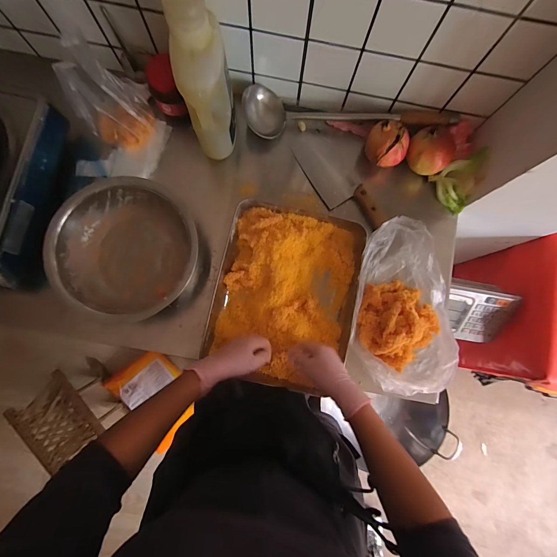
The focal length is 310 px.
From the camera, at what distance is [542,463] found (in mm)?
1435

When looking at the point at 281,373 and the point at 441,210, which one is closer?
the point at 281,373

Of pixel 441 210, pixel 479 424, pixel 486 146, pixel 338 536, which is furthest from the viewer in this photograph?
pixel 479 424

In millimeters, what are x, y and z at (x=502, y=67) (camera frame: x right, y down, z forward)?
(403, -381, 564)

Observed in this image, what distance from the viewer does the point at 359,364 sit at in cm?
62.6

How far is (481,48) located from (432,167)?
20.2 centimetres

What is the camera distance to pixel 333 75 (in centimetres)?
62.4

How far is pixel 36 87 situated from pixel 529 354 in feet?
4.565

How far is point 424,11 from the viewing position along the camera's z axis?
0.479m

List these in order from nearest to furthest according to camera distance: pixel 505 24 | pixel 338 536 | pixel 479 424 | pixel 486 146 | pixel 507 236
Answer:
1. pixel 338 536
2. pixel 505 24
3. pixel 486 146
4. pixel 507 236
5. pixel 479 424

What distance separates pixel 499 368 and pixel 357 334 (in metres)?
0.544

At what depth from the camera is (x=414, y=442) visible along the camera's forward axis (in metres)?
1.101

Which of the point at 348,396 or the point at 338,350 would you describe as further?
the point at 338,350

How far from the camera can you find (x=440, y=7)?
0.469 metres

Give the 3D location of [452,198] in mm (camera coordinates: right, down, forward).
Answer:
(386, -177, 694)

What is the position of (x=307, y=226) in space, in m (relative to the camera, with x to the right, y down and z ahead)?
(0.061, -0.111, 0.666)

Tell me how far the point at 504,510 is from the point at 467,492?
0.637 ft

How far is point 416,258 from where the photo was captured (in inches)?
25.55

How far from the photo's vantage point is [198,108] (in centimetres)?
52.9

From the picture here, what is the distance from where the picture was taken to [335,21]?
51.8 cm

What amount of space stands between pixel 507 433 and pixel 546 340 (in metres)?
1.005

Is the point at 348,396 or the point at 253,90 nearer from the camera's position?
the point at 348,396

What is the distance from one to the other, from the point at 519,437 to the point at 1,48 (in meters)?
2.281
